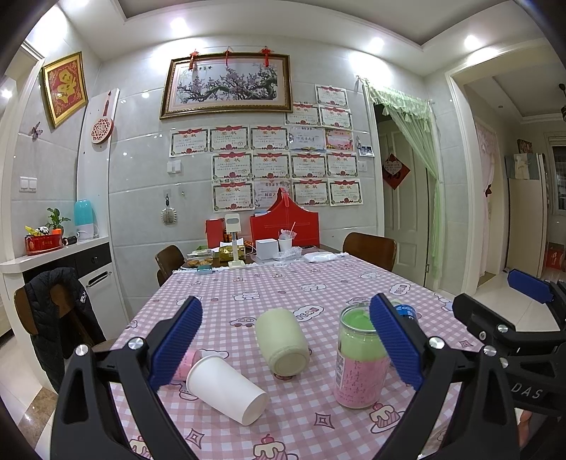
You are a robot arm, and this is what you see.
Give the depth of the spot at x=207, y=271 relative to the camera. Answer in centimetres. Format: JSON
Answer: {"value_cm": 85.0}
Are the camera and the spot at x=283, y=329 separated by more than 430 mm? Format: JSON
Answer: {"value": false}
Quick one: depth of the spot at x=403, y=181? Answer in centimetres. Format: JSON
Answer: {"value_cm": 216.9}
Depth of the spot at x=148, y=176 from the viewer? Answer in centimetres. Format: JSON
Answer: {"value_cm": 125.6}
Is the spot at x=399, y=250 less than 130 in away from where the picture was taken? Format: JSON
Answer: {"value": true}
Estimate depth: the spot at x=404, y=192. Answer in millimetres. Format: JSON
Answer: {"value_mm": 2186}
